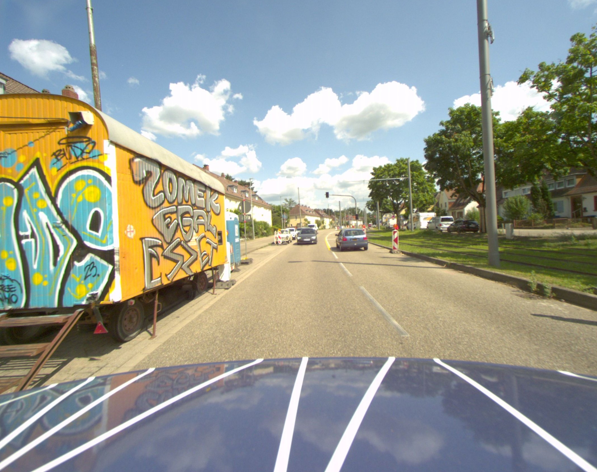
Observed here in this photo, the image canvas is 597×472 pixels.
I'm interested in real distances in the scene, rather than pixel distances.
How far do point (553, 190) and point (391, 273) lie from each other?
119 feet

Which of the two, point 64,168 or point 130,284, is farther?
point 130,284

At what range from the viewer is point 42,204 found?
2844 mm

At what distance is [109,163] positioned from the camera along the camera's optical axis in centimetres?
297

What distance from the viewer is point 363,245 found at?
14.1 metres

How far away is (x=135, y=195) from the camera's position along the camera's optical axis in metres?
3.43

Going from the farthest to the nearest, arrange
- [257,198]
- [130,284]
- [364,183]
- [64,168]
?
1. [257,198]
2. [364,183]
3. [130,284]
4. [64,168]

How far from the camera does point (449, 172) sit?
26952 mm

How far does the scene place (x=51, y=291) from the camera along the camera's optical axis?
288 cm

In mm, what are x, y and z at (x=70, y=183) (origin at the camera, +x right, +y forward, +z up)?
(-2491, 2881, 575)

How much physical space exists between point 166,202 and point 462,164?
28635 mm

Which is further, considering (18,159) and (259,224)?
(259,224)

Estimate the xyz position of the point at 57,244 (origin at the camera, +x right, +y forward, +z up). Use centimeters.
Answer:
(-258, 284, -9)

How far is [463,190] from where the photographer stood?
23.6 meters

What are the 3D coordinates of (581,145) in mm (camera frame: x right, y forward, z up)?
(16647, 14334, 5319)

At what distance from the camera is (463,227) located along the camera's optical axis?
2520cm

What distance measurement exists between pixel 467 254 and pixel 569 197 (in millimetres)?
27365

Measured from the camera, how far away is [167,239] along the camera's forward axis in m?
4.17

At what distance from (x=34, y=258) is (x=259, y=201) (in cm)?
4820

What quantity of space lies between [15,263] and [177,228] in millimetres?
1868

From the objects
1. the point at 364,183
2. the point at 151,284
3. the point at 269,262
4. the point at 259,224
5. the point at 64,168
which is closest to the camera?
the point at 64,168

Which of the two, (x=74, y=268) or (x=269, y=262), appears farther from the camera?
(x=269, y=262)

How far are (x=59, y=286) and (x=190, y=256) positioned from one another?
208cm
